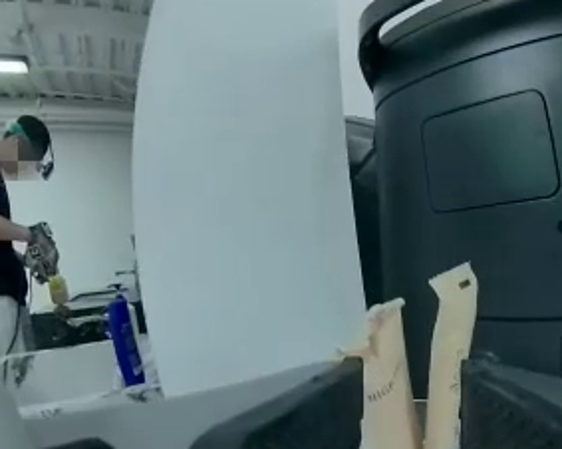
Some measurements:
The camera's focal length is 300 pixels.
Prompt: distance camera the spot at (338, 140)
Response: about 379 millimetres

Prompt: I need to know: is the spot at (185, 348) over 140 millimetres from the camera?
Response: yes

Prompt: how far is the spot at (155, 183) from the spot at (543, 322) in real life
Response: about 408 millimetres

Prompt: What is the depth value of the spot at (155, 183)?
Response: about 288 millimetres

Prompt: Report the depth value at the spot at (543, 322).
Response: about 222 millimetres

Prompt: how far apart the spot at (537, 340) and the spot at (221, 134)
Response: about 402 millimetres

Prompt: Say the depth of the spot at (221, 134).
Response: about 317 millimetres

Prompt: Looking at this photo, what's the depth of the spot at (537, 340)?
Response: about 227 millimetres

